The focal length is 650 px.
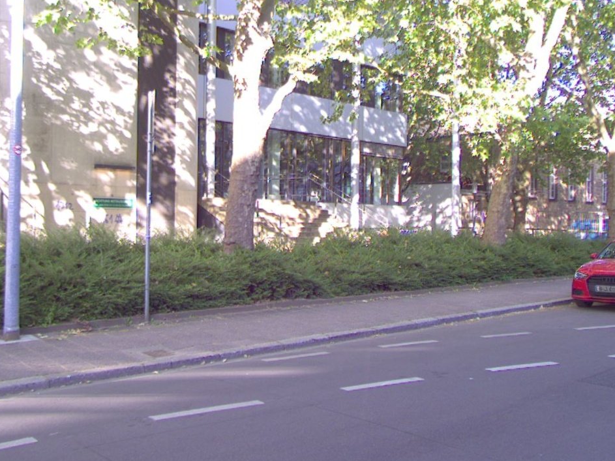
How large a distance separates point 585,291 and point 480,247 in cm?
346

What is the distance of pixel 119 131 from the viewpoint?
17.7m

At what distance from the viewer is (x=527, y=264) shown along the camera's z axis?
17.6 m

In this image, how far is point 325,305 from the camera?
11.4 metres

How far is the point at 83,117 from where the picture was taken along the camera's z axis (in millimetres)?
16883

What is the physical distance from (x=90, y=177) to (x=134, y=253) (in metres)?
7.37

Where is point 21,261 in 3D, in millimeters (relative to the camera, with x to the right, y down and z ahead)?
(-4302, 450, 9343)

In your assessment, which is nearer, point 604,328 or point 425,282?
point 604,328

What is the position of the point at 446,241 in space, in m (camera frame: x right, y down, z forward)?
(3.42, 0.27, 16.72)

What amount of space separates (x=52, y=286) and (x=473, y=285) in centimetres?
1007

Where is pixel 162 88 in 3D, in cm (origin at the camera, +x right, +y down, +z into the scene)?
(-428, -403, 1869)

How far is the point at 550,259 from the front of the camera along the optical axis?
1856cm

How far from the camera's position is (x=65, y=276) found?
28.8 ft

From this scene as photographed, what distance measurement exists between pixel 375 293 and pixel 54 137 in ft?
30.5

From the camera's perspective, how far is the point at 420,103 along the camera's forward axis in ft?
129

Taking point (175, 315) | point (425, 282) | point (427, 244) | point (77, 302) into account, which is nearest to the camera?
point (77, 302)

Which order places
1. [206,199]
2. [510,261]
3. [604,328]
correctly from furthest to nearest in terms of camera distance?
1. [206,199]
2. [510,261]
3. [604,328]

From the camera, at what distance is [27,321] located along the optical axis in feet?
26.3

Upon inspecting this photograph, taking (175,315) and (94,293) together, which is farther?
(175,315)

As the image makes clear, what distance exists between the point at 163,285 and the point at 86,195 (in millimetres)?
8469

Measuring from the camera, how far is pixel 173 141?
1903 centimetres

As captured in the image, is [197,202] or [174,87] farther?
[197,202]

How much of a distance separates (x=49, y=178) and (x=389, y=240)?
8837 millimetres
